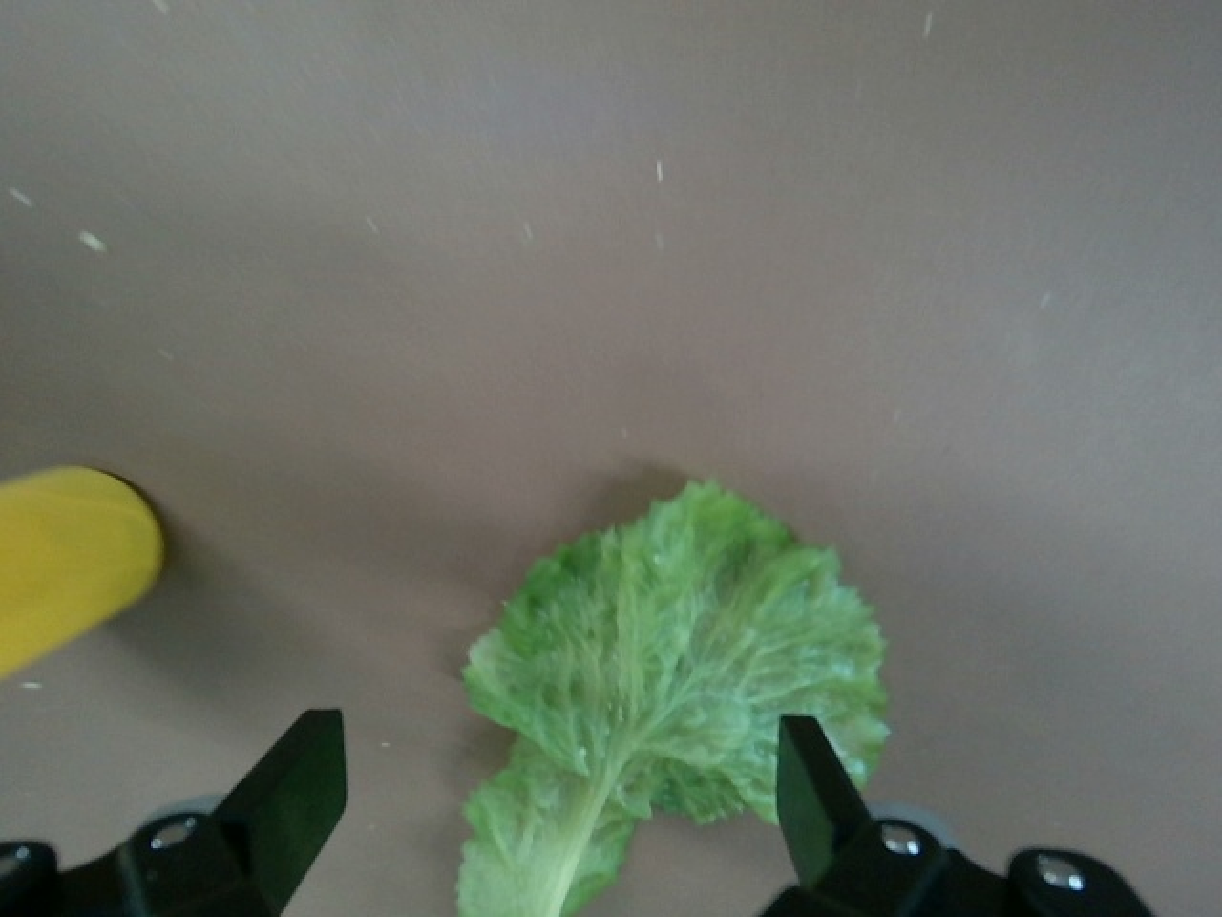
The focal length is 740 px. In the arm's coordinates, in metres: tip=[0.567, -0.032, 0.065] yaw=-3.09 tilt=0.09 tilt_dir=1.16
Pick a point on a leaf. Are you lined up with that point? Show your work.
Leaf: pixel (667, 667)
Where the gripper would land: (585, 621)
Gap right in the image ≈ 0.024 m
Gap up in the image ≈ -0.010 m
Image right, in the arm's axes = (cos(yaw), sin(yaw)) = (cos(-3.09), sin(-3.09)) = (-0.999, -0.052)
Image up, in the arm's axes = (-sin(yaw), cos(yaw)) = (0.052, -0.999)
Move = gap right × image right + gap up × image up = 0.024 × (-0.999, -0.052) + (-0.010) × (0.052, -0.999) = (-0.024, 0.009) m
New position = tip + move = (0.567, -0.032) + (-0.024, 0.009) = (0.543, -0.023) m
Length of the move = √((-0.024)² + 0.009²) = 0.026 m
Lined up (within 0.02 m)? 0.026 ≥ 0.02, so no
